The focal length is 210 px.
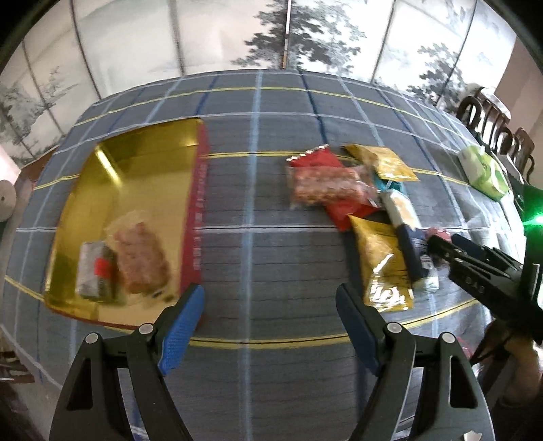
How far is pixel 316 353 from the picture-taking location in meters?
0.15

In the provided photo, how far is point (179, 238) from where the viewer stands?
0.659 ft

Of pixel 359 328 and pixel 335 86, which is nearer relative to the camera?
pixel 359 328

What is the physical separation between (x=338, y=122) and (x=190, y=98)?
0.955 feet

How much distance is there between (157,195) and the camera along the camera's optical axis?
0.741 ft

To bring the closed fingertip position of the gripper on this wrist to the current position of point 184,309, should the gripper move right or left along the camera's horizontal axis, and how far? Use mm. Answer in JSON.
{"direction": "left", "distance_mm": 39}

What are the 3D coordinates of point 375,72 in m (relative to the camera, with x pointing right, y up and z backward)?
(0.557, 0.841, -0.770)

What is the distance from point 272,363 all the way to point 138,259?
5.90 inches

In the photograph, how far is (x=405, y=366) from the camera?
0.156 feet

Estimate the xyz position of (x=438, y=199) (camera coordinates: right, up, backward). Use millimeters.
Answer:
(259, 49, -244)

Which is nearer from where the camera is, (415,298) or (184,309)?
(184,309)

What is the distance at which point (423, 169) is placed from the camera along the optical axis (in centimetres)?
27.2

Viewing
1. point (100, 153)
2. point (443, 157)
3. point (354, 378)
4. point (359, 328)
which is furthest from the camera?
point (443, 157)

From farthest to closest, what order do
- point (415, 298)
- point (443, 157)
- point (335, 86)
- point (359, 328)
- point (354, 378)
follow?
point (335, 86), point (443, 157), point (415, 298), point (354, 378), point (359, 328)

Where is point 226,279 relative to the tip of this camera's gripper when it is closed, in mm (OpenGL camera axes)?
(-40, -9, -53)

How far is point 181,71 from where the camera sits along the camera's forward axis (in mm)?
727

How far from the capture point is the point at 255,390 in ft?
0.45

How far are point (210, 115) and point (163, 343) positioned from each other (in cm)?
34.2

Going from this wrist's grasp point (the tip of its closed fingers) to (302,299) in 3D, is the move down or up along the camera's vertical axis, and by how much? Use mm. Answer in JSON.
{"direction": "down", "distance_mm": 26}

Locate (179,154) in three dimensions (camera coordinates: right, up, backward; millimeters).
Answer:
(-127, 106, -257)

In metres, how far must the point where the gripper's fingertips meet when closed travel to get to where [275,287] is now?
0.05

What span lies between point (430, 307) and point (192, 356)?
0.25m

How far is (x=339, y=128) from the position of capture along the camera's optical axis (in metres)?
0.30

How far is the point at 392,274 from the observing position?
16.9cm

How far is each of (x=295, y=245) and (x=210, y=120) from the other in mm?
248

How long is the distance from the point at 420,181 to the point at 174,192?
350mm
